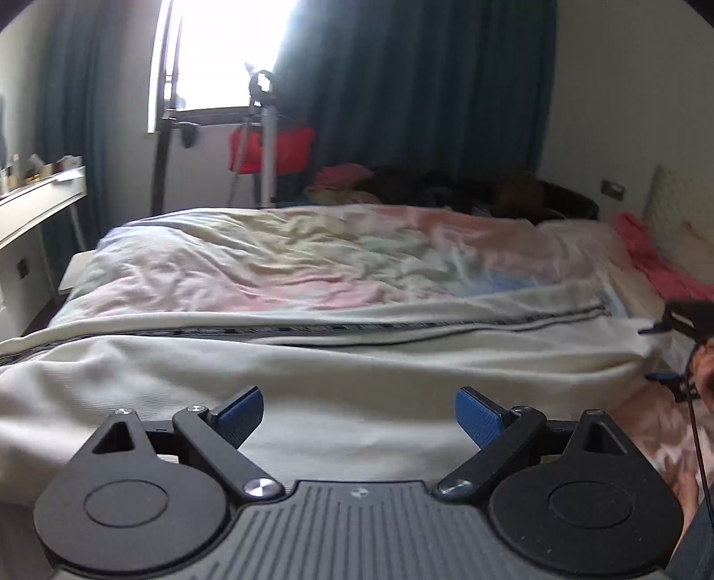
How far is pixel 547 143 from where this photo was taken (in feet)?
6.01

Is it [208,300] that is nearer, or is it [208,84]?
[208,300]

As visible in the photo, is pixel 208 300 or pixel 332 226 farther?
pixel 332 226

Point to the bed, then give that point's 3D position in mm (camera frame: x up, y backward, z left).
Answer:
(268, 262), at (81, -548, 152)

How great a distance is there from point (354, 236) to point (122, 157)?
1614 mm

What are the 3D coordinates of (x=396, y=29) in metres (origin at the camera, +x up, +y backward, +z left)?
(1.495, -1.293, -0.207)

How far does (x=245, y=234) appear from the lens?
607mm

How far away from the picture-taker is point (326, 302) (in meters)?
0.47

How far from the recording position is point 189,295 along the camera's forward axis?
39.9cm

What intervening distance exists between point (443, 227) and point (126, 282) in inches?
25.64

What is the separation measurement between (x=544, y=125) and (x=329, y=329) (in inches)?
91.88

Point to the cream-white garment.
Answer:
[312,357]

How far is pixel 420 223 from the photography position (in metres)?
0.74

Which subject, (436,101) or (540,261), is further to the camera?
(436,101)

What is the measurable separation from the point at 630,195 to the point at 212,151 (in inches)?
90.25

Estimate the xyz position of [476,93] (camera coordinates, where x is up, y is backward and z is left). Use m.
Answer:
(1.299, -1.593, -0.708)

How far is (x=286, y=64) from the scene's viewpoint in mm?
1300

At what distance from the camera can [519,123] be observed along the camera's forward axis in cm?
174.9

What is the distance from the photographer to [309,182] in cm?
163.8
